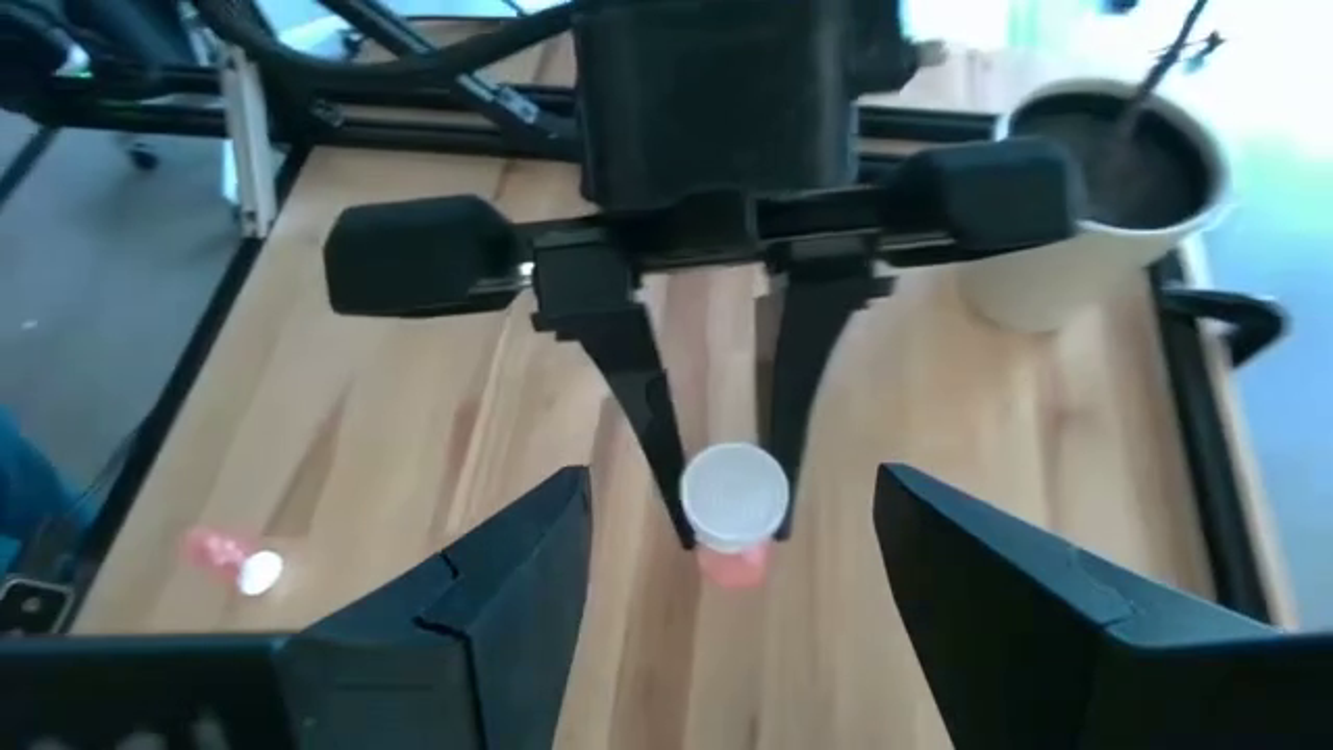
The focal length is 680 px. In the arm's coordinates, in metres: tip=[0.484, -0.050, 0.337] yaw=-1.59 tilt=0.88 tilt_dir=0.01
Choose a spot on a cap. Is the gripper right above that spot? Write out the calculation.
Cap: pixel (734, 496)
Where the gripper would land: (719, 688)
Error right in the image ≈ 0.001 m
Error up in the image ≈ 0.018 m
Image right, in the arm's axes = (cos(yaw), sin(yaw)) = (cos(-1.59), sin(-1.59)) = (-0.019, -1.000)
Image up, in the arm's axes = (-sin(yaw), cos(yaw)) = (1.000, -0.019)
Move = error right × image right + error up × image up = 0.001 × (-0.019, -1.000) + 0.018 × (1.000, -0.019) = (0.018, -0.001) m
Target = tip + move = (0.484, -0.050) + (0.018, -0.001) = (0.502, -0.051) m
Length of the move = √(0.018² + (-0.001)²) = 0.018 m
Lined up (within 0.02 m)? 0.018 < 0.02, so yes
